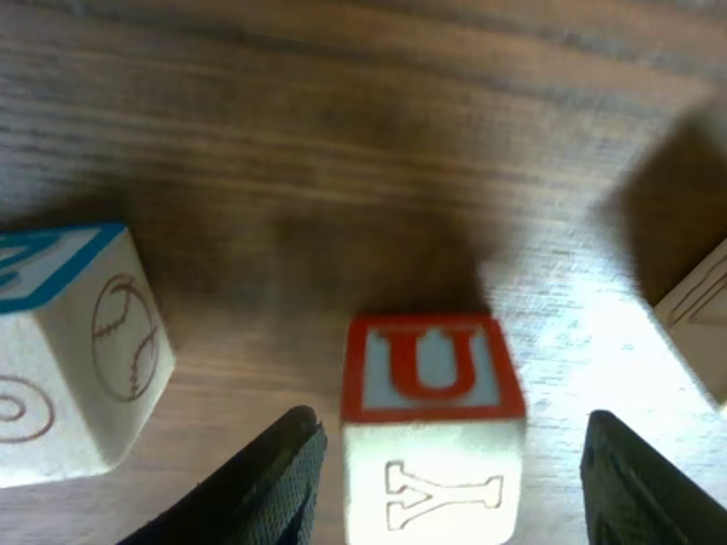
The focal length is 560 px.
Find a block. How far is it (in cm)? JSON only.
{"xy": [35, 353], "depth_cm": 7.5}
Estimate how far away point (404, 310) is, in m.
0.11
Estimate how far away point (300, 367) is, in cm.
11.7
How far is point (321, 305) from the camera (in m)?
0.11
